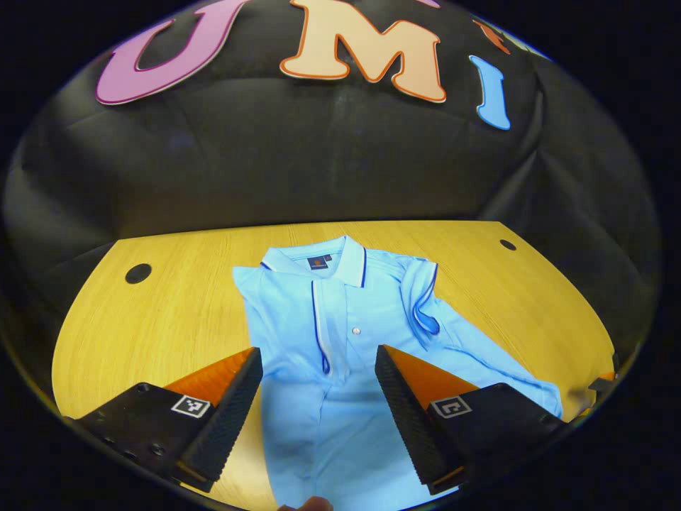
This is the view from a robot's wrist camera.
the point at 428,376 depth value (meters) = 0.10
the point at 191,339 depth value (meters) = 0.21
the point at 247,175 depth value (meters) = 0.35
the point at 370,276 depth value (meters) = 0.35
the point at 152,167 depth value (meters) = 0.27
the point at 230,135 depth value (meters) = 0.29
